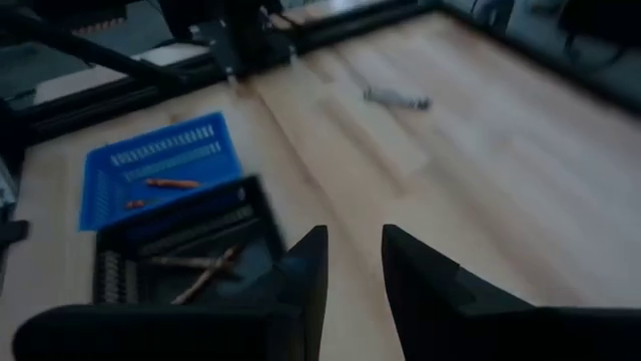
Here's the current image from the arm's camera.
Prompt: What's the range from the camera to the point at 568,31 in inches?
Response: 78.1 inches

Prompt: Camera-to-point at 90,271 range in inches?
Response: 12.7 inches

Prompt: Which is closer: the point at 229,222, the point at 612,100?
Response: the point at 229,222

Prompt: Does the gap between the lens and the point at 430,85 exceed 10 inches? True or false?
Response: true

